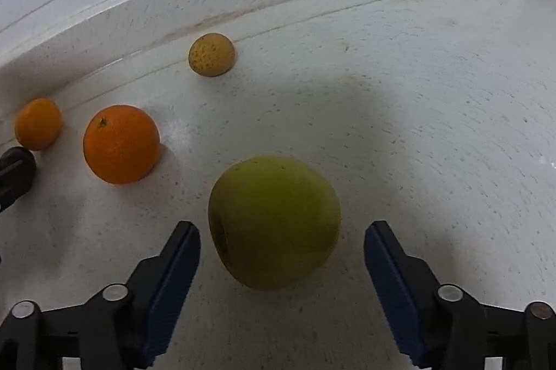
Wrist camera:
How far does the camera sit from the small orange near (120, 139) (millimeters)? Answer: about 144 millimeters
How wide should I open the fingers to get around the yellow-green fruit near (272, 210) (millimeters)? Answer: about 45 millimeters
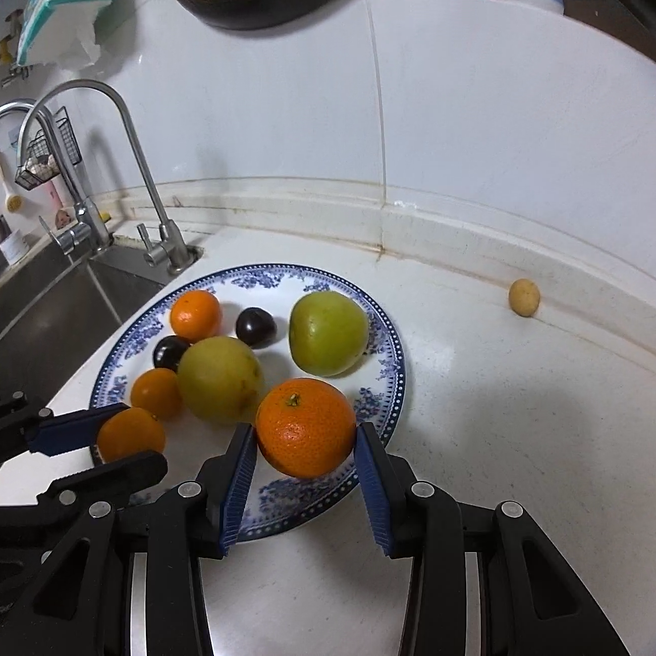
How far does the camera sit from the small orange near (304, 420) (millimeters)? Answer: about 108 millimeters
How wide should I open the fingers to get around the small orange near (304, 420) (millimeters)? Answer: about 37 millimeters
